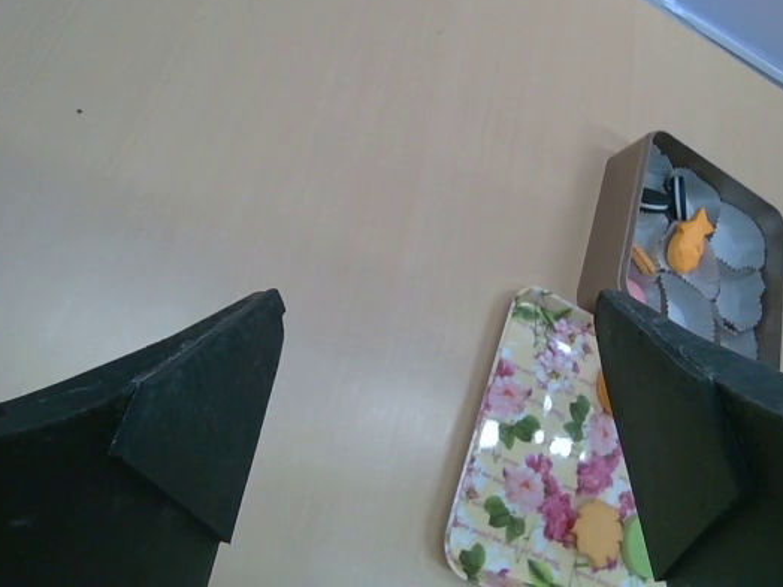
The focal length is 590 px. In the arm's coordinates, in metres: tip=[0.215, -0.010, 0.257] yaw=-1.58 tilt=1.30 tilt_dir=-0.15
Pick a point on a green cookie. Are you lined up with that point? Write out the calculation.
Green cookie: at (634, 563)
Where the gripper would land if it went straight down: (271, 396)
Error right in the image ~ 0.267 m
Error up in the image ~ -0.108 m
Image right, in the arm's axes = (cos(yaw), sin(yaw)) = (cos(-1.58), sin(-1.58)) = (-0.009, -1.000)
Image up, in the arm's axes = (-sin(yaw), cos(yaw)) = (1.000, -0.009)
Move = error right * image right + error up * image up = 0.267 * (-0.009, -1.000) + (-0.108) * (1.000, -0.009) = (-0.110, -0.266) m
Goal = tip + move = (0.215, -0.010) + (-0.110, -0.266) = (0.105, -0.276) m
Length of the move = sqrt((-0.110)**2 + (-0.266)**2) = 0.288 m
Lined up (within 0.02 m)? 0.288 >= 0.02, so no
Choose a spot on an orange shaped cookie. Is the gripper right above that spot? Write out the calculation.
Orange shaped cookie: at (598, 530)
Where the gripper would land if it went straight down: (271, 396)
Error right in the image ~ 0.231 m
Error up in the image ~ -0.083 m
Image right, in the arm's axes = (cos(yaw), sin(yaw)) = (cos(-1.58), sin(-1.58)) = (-0.009, -1.000)
Image up, in the arm's axes = (-sin(yaw), cos(yaw)) = (1.000, -0.009)
Move = error right * image right + error up * image up = 0.231 * (-0.009, -1.000) + (-0.083) * (1.000, -0.009) = (-0.085, -0.230) m
Goal = tip + move = (0.215, -0.010) + (-0.085, -0.230) = (0.130, -0.240) m
Length of the move = sqrt((-0.085)**2 + (-0.230)**2) = 0.245 m
Lined up (within 0.02 m)? 0.245 >= 0.02, so no
